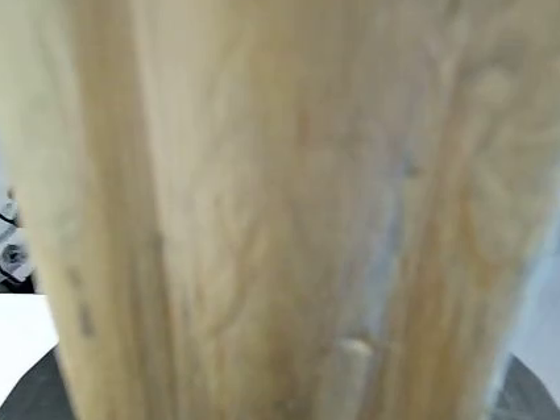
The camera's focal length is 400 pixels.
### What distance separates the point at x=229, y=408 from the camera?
About 2.4 inches.

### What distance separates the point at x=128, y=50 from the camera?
About 2.0 inches.

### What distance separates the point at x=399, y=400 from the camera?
About 2.4 inches.

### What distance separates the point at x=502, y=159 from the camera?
About 2.1 inches.

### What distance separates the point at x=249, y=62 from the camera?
About 2.0 inches.

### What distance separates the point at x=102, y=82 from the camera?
About 2.1 inches.

